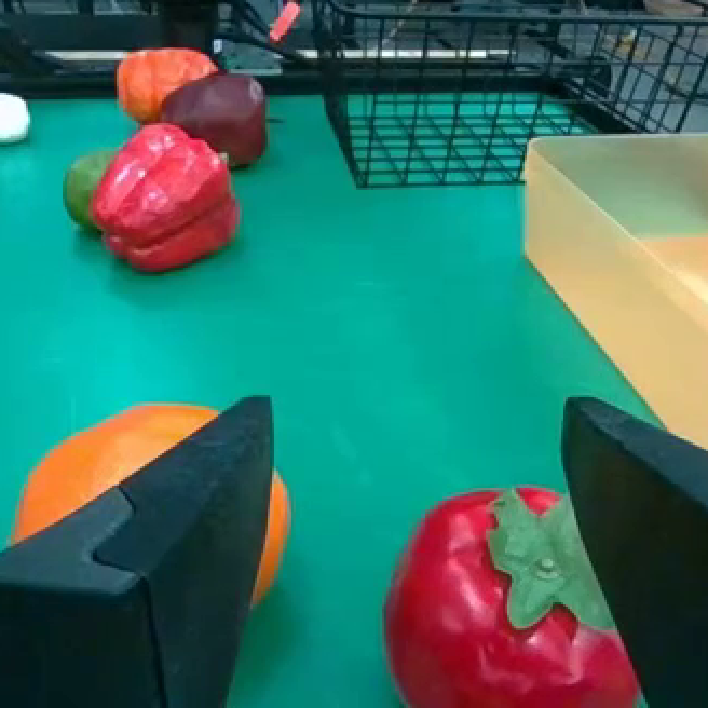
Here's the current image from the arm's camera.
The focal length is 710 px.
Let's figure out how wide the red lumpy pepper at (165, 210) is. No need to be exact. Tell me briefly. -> About 7 centimeters, judging by the image.
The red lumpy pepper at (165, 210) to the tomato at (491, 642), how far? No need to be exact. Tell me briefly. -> I'd say 28 centimeters.
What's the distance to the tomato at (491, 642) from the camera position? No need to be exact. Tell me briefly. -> Its depth is about 15 centimeters.
